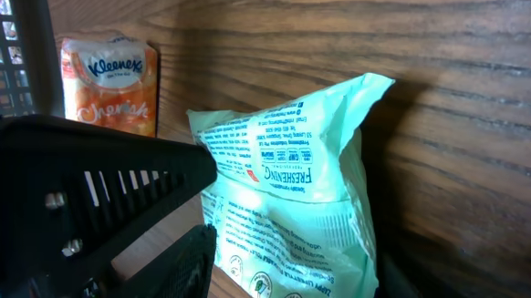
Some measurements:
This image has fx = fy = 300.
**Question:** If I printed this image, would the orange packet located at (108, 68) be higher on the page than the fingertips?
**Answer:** yes

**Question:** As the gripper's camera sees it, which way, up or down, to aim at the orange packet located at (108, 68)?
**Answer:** up

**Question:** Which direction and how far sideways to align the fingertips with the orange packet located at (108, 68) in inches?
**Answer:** left: 4.5

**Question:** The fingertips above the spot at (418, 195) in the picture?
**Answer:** no

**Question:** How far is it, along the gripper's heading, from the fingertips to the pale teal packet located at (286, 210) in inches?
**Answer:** 0.3

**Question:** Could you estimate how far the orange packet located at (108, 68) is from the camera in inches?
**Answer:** 7.2

